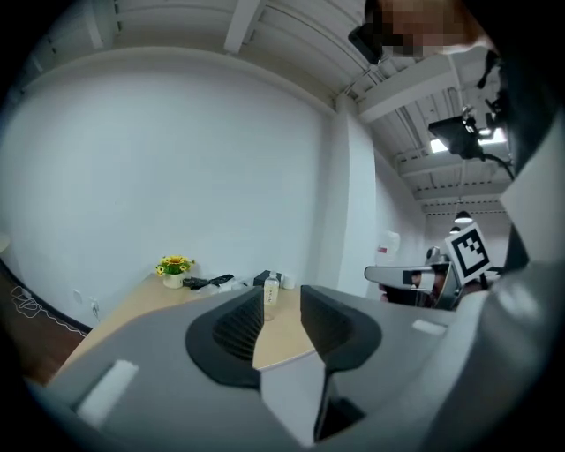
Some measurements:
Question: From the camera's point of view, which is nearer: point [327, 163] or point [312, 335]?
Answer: point [312, 335]

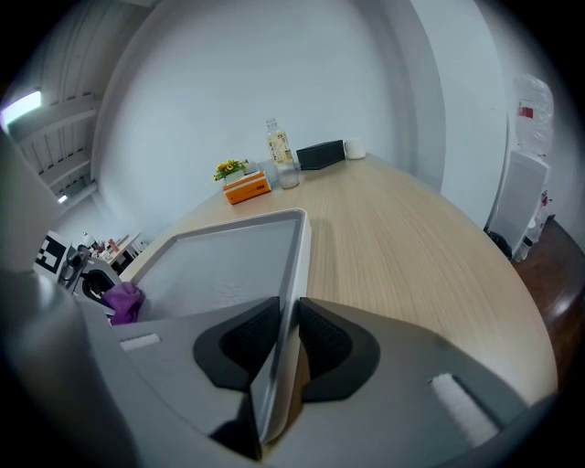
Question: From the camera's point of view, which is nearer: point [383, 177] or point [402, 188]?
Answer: point [402, 188]

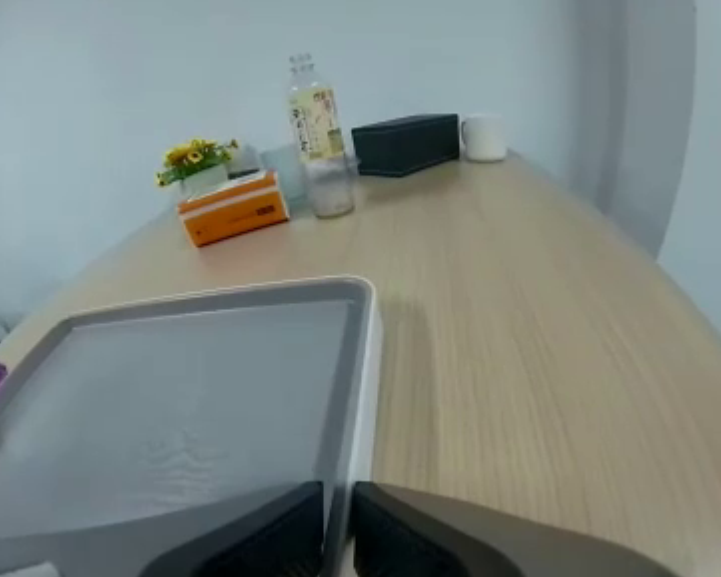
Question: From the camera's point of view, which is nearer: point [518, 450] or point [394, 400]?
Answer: point [518, 450]

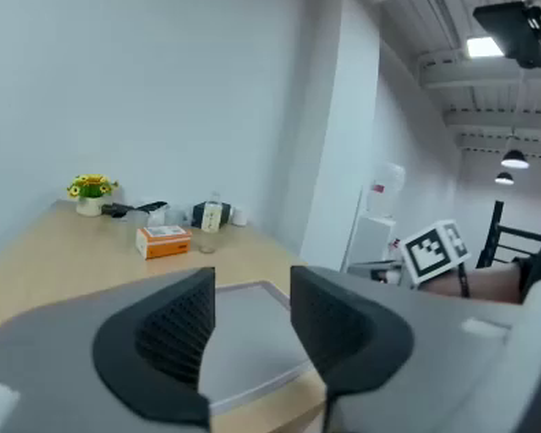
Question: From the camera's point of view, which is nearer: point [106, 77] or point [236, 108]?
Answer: point [106, 77]

